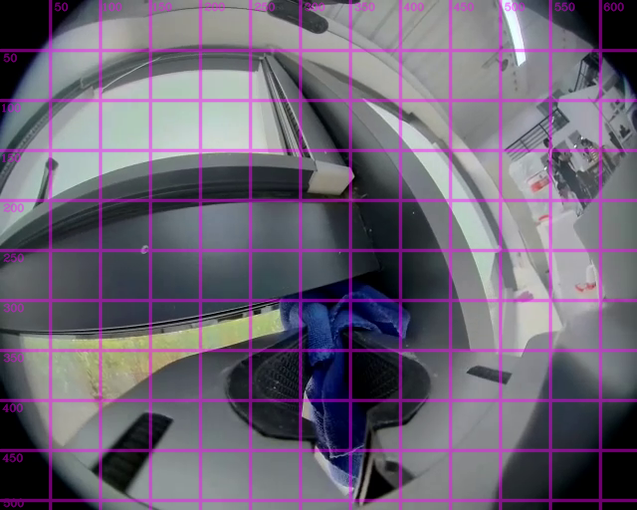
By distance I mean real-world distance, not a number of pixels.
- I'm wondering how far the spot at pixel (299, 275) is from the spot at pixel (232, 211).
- 2.0 inches
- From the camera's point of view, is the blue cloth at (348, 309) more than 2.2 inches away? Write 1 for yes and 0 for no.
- 1
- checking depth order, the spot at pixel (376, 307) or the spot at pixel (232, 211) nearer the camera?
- the spot at pixel (232, 211)
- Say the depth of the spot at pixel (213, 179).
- 2.6 inches
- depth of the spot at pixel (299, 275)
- 3.3 inches
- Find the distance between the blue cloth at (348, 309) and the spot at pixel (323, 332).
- 1.0 inches
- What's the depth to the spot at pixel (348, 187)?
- 4.7 inches
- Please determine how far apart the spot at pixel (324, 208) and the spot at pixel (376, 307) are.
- 3.0 inches
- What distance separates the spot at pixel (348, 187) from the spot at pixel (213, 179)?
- 3.8 inches
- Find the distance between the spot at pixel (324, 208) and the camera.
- 4.0 inches
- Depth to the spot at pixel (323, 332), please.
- 3.4 inches
